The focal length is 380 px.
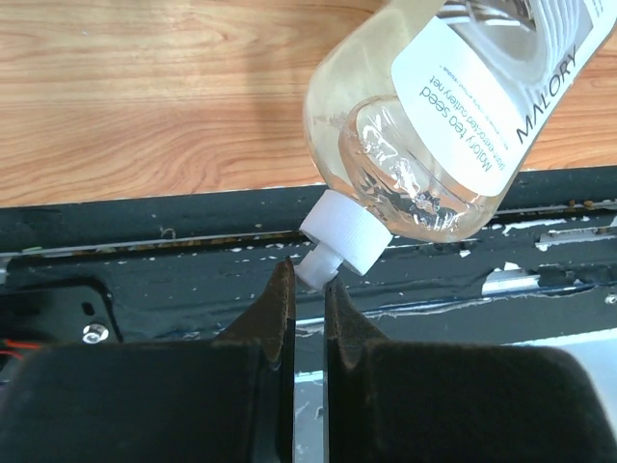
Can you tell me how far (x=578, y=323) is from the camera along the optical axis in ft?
1.054

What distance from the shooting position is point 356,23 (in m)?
0.186

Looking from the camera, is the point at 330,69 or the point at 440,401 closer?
the point at 440,401

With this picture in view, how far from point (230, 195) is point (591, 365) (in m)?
0.368

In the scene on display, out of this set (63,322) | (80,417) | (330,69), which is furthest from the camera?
(63,322)

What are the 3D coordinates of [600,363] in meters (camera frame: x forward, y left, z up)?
(0.357, -0.274, -0.123)

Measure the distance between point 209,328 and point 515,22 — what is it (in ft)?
0.785

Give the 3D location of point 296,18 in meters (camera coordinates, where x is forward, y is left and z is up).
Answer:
(0.182, 0.009, 0.105)

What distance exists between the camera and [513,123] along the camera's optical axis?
122 millimetres

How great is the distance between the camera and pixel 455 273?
27.6 centimetres

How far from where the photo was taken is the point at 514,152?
0.411 ft

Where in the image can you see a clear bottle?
(453, 107)

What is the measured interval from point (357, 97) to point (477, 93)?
0.122 feet

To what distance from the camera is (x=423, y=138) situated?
0.386 ft

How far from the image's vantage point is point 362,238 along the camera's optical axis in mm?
129

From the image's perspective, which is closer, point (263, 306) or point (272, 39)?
point (263, 306)

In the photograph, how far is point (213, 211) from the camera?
9.57 inches

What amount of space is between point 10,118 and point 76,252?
88mm
